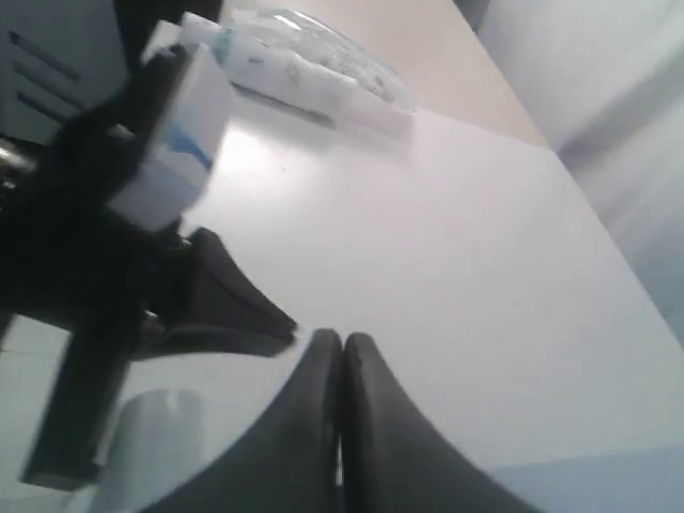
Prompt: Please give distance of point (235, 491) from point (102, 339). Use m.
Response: About 0.128 metres

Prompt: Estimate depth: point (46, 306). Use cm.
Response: About 16.8 centimetres

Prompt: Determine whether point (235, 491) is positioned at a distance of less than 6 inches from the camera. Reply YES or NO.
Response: YES

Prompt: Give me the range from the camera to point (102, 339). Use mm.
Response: About 172 millimetres

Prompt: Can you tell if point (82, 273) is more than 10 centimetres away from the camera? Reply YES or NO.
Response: YES

